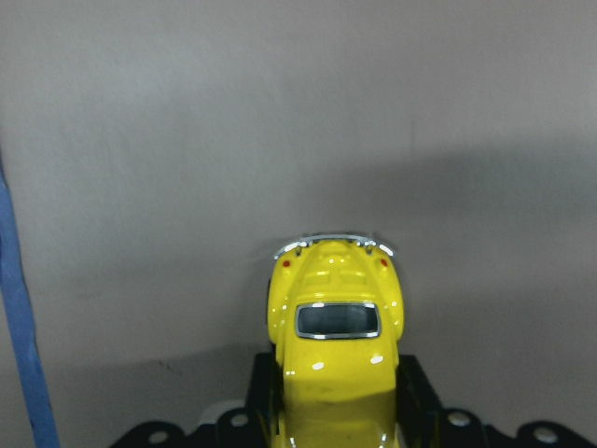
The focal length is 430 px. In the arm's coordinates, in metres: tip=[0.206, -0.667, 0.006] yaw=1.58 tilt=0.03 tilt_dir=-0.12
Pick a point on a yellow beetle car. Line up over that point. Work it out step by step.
Yellow beetle car: at (334, 299)
Where the gripper would land: (334, 380)
Error right in the image ≈ -0.002 m
Error up in the image ≈ 0.037 m
Image right, in the arm's axes = (cos(yaw), sin(yaw)) = (cos(1.58), sin(1.58)) = (-0.009, 1.000)
Image up, in the arm's axes = (-sin(yaw), cos(yaw)) = (-1.000, -0.009)
Move = error right × image right + error up × image up = -0.002 × (-0.009, 1.000) + 0.037 × (-1.000, -0.009) = (-0.037, -0.002) m
Goal = tip + move = (0.206, -0.667) + (-0.037, -0.002) = (0.169, -0.669) m
Distance to move = √((-0.037)² + (-0.002)²) = 0.037 m
Lined up before moving (within 0.02 m)? 0.037 ≥ 0.02, so no
